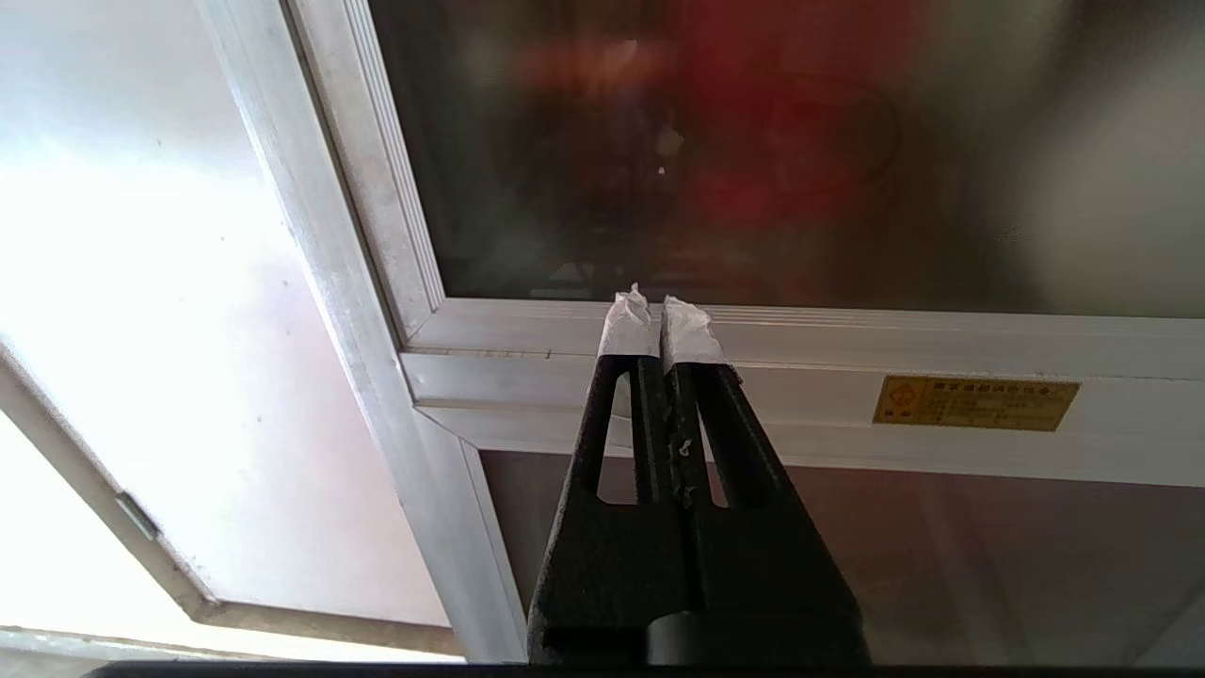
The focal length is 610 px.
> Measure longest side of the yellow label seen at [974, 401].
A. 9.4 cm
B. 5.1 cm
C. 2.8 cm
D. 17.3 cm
A. 9.4 cm
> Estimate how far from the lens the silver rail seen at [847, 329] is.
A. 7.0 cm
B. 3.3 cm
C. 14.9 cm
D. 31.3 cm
D. 31.3 cm
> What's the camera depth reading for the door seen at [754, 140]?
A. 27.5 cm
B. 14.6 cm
A. 27.5 cm
